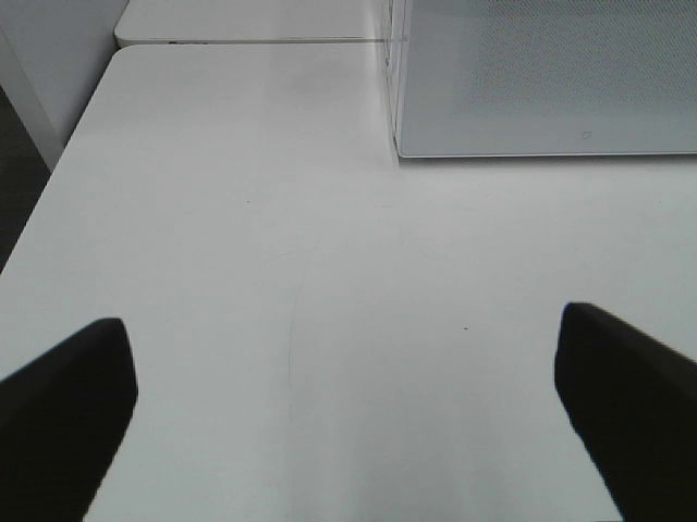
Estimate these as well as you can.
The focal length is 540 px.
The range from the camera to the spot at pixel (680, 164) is 53 cm.
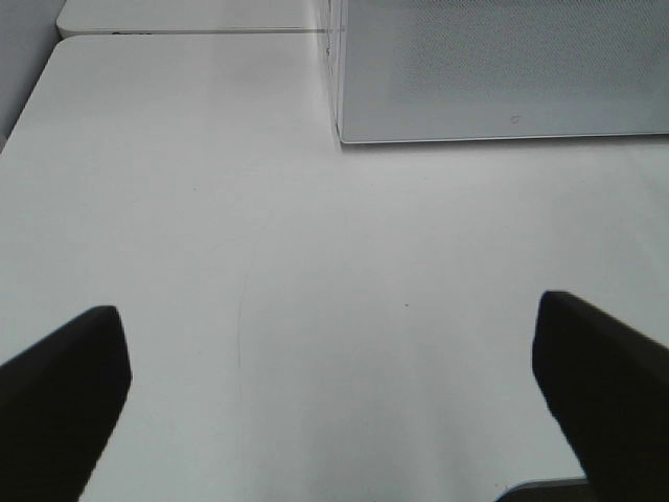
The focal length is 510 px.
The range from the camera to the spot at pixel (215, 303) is 42 cm.
